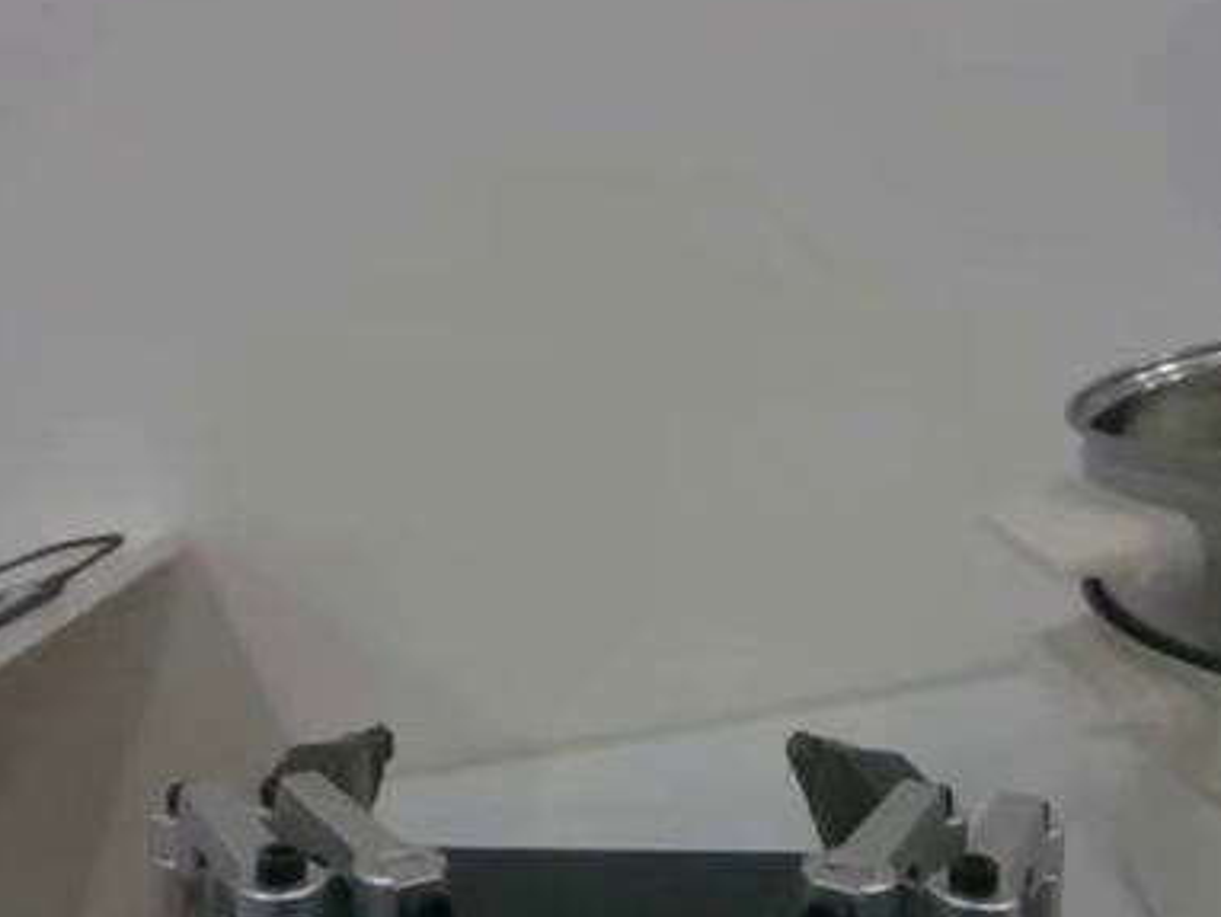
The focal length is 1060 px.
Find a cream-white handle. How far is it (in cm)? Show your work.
Position in the image: (1097, 535)
Edges: (1002, 505), (1196, 570)
Size in the image = √((1196 - 1002)² + (570 - 505)²) = 205 px
Actual size ≈ 7.5 cm
Distance = focal length · actual size / size in the image = 1060 · 7.5 / 205 = 38.8 cm
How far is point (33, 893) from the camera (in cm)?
79.1
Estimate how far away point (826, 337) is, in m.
0.659
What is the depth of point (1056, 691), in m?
0.406
